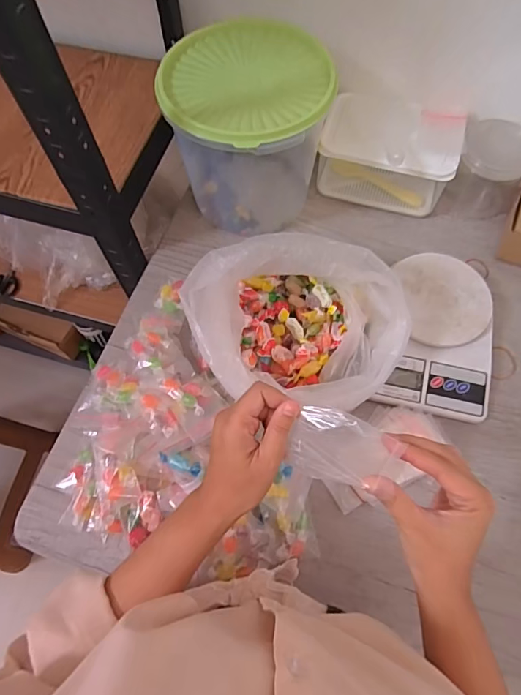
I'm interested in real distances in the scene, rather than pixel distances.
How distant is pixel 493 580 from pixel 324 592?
6.95 inches

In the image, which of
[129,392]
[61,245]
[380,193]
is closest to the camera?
[129,392]

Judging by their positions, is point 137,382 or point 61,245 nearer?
point 137,382

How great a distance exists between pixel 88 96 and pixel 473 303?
0.627 meters

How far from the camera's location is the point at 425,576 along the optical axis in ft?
0.950

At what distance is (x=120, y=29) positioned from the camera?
698mm

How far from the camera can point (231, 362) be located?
0.458m

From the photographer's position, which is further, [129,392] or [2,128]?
[2,128]

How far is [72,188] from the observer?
0.508 m

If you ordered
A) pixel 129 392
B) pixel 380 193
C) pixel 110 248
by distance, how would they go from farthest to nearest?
pixel 380 193, pixel 110 248, pixel 129 392

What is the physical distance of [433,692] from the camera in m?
0.245

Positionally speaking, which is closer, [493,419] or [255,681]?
[255,681]

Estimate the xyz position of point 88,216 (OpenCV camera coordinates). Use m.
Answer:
(-0.219, -0.167, 0.548)

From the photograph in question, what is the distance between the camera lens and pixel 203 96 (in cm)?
50.0

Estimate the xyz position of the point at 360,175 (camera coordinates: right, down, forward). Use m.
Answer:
(0.156, -0.270, 0.676)

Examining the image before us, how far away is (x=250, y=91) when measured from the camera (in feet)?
1.659

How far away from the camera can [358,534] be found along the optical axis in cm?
47.0

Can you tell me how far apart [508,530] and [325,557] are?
20.2cm

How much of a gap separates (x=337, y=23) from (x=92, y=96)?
0.373 m

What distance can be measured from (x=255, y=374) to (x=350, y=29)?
0.516m

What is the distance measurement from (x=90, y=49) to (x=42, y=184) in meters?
0.291

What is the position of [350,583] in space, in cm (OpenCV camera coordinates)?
(9.5, 24.8, 45.4)

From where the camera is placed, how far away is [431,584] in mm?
288
